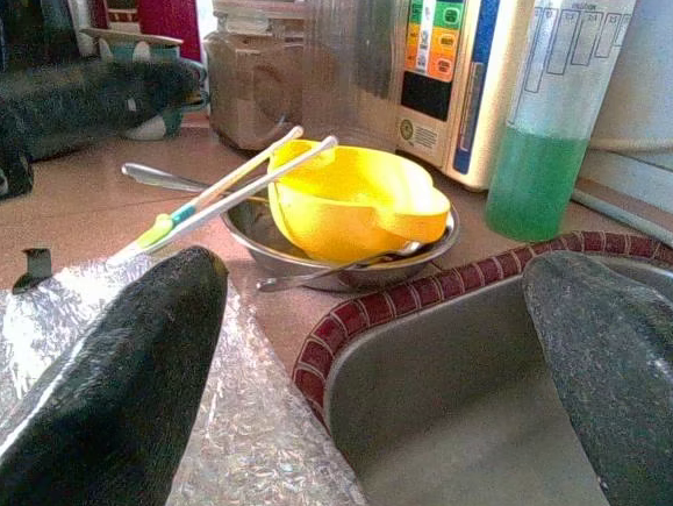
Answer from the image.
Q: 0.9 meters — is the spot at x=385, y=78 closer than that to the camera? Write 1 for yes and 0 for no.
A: 1
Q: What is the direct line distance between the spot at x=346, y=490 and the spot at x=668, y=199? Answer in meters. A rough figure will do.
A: 0.42 meters
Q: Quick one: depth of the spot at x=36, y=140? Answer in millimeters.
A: 175 millimeters
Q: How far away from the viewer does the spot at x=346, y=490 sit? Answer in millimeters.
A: 158 millimeters
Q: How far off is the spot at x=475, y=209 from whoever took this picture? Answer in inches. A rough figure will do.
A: 15 inches
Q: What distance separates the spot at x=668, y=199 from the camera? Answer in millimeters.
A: 420 millimeters
